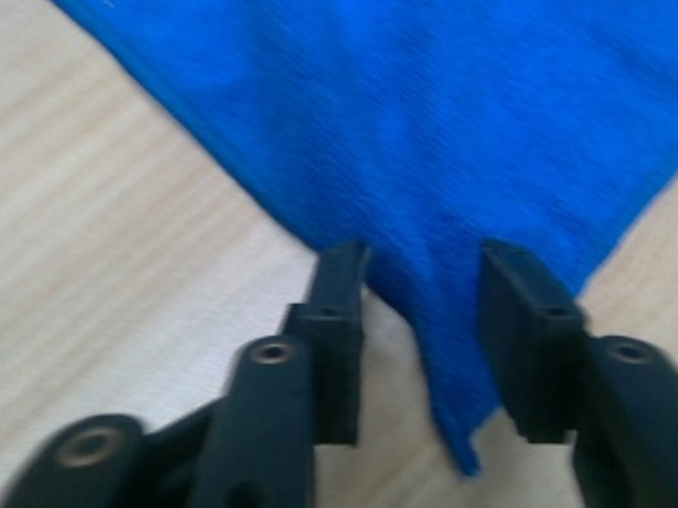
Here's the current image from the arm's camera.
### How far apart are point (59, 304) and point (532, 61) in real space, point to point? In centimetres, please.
14.1

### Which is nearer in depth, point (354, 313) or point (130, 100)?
point (354, 313)

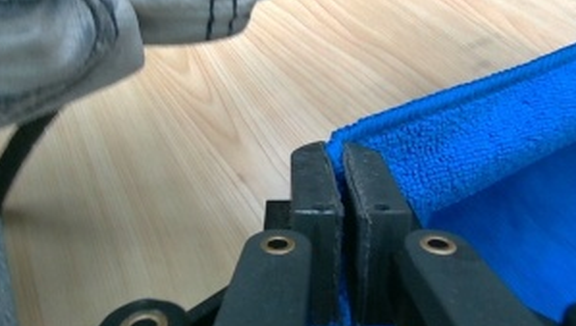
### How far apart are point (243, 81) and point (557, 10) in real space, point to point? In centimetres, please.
25.3

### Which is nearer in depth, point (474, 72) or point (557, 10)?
point (474, 72)

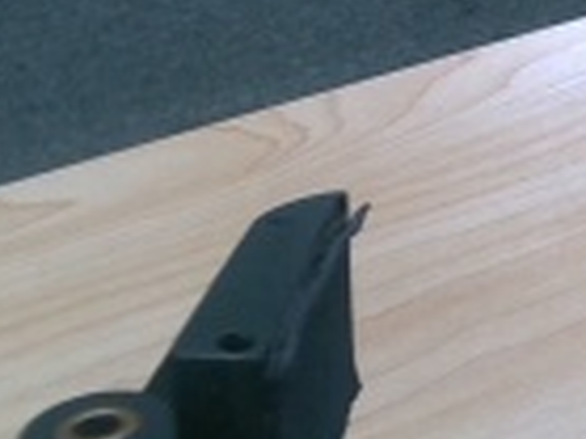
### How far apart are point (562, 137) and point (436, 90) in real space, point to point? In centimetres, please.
5.1

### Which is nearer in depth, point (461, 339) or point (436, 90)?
point (461, 339)

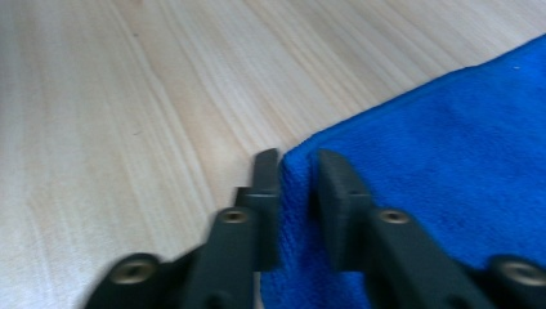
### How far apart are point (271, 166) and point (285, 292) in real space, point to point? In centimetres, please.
3.8

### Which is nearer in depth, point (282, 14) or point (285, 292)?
point (285, 292)

